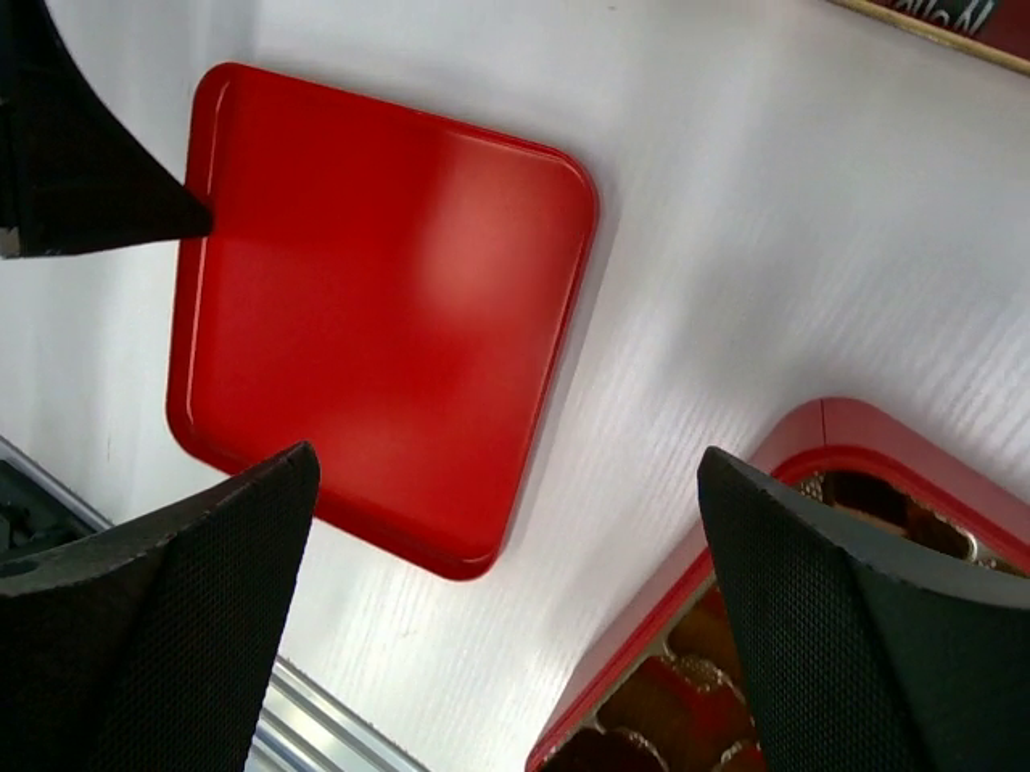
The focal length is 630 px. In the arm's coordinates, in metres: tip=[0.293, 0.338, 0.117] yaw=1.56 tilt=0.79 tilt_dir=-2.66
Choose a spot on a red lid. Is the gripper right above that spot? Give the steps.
Red lid: at (374, 304)
Going straight down, the gripper lands at: (621, 387)
Offset right in the image ≈ -0.109 m
Offset up in the image ≈ 0.027 m
Image right, in the arm's axes = (cos(yaw), sin(yaw)) = (cos(1.56), sin(1.56)) = (0.011, 1.000)
Image up, in the arm's axes = (-sin(yaw), cos(yaw)) = (-1.000, 0.011)
Move = offset right × image right + offset up × image up = -0.109 × (0.011, 1.000) + 0.027 × (-1.000, 0.011) = (-0.028, -0.109) m
Target = tip + move = (0.293, 0.338) + (-0.028, -0.109) = (0.265, 0.229) m
Length of the move = √((-0.028)² + (-0.109)²) = 0.113 m
Lined up (within 0.02 m)? 0.113 ≥ 0.02, so no
